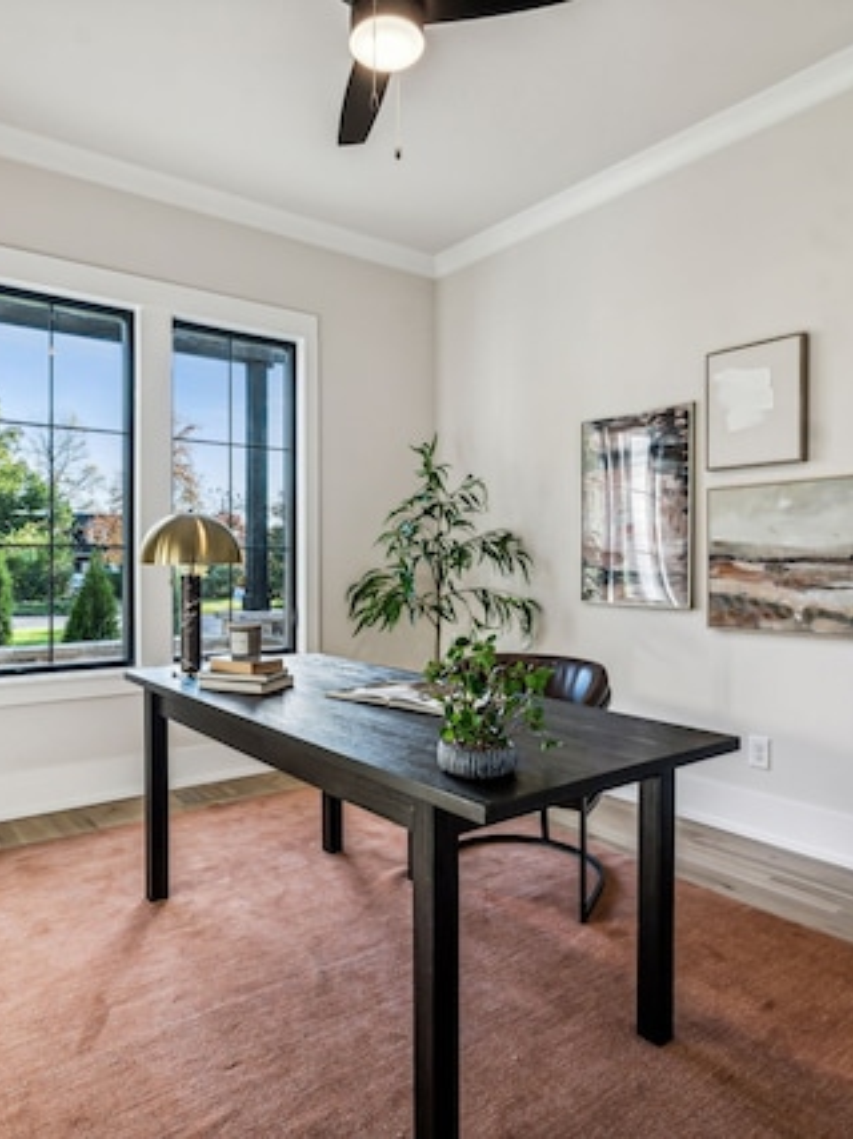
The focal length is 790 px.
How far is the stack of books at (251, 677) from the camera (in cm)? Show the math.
Endpoints: (197, 678), (293, 677)
True span: about 27.7 cm
Span in the image = sqrt((293 - 197)^2 + (678 - 677)^2) = 96 px
Distance = focal length * true span / span in the image = 790 * 27.7 / 96 = 227.9 cm
